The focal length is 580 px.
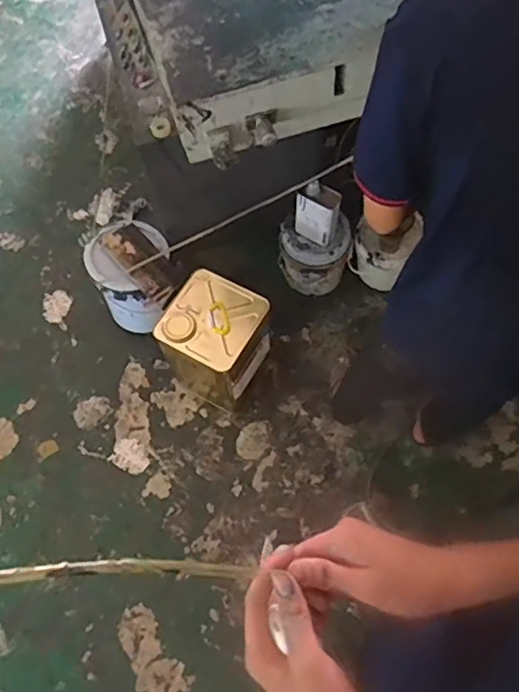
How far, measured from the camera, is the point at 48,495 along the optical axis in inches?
67.61

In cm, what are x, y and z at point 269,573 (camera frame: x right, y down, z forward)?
(0.9, 18.5, 46.9)

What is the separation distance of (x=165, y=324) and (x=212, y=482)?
50.8 cm

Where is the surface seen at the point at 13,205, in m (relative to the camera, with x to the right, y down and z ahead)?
(-0.901, -0.516, 2.124)

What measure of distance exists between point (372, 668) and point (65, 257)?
1.80 m

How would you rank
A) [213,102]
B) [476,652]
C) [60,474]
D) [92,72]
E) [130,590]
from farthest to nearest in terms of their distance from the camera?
[92,72]
[60,474]
[130,590]
[213,102]
[476,652]

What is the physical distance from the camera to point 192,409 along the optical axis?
178.5 centimetres

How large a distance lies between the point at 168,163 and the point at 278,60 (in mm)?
483

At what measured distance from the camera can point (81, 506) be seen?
1693mm

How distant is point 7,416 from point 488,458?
4.814 ft

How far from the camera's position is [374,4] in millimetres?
1323

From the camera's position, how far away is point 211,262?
1933mm

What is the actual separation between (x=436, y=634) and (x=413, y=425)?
1221 mm

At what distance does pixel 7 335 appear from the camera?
1905 millimetres

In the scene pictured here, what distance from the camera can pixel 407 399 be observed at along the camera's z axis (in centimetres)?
172.5

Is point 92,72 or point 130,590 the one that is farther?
point 92,72

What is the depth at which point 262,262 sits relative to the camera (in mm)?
1884

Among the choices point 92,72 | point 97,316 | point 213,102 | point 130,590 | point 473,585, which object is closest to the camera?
point 473,585

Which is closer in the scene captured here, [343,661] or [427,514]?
[343,661]

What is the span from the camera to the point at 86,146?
87.60 inches

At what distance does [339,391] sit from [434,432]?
302mm

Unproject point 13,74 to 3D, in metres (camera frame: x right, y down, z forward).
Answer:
(-1.018, -1.125, 2.398)

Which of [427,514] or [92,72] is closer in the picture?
[427,514]
